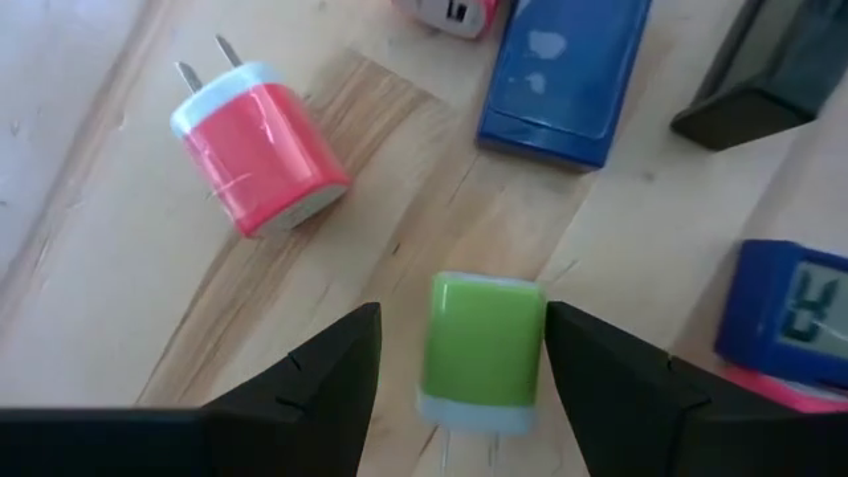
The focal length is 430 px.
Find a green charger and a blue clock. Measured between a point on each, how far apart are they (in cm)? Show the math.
Green charger: at (484, 347), depth ≈ 9.6 cm
Blue clock: at (794, 308), depth ≈ 10.8 cm
Offset in the image plane ≈ 8.1 cm
Depth offset = 10.8 - 9.6 = 1.2 cm
Total distance = √(offset in the image plane² + depth offset²) = √(8.1² + 1.2²) = 8.2 cm
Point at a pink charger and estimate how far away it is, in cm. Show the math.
Pixel: (259, 147)
Opposite edges: (202, 167), (301, 101)
Size in pixels = √((301 - 202)² + (167 - 101)²) = 119 px
Actual size ≈ 2.8 cm
Depth = focal length · actual size / size in pixels = 430 · 2.8 / 119 = 10.1 cm
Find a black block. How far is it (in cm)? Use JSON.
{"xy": [762, 72], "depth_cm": 9.2}
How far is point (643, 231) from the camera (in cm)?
12.1
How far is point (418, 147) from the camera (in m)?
0.124
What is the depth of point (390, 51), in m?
0.124
